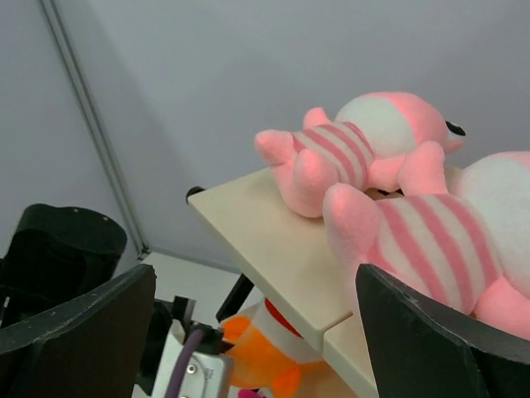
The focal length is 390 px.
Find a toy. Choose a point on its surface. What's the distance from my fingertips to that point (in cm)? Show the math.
Where the fingertips would meet: pixel (254, 271), depth ≈ 14.9 cm
Toy: pixel (359, 150), depth ≈ 33.9 cm
Ahead = object depth - fingertip depth = 33.9 - 14.9 = 19.0 cm
Right of the fingertips ≈ 8.7 cm
Down from the fingertips ≈ -8.0 cm
Total distance = sqrt(ahead^2 + right^2 + down^2) = sqrt(19.0^2 + 8.7^2 + (-8.0)^2) = 22.4 cm
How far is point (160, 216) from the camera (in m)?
1.04
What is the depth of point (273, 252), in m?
0.32
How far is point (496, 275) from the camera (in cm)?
20.0
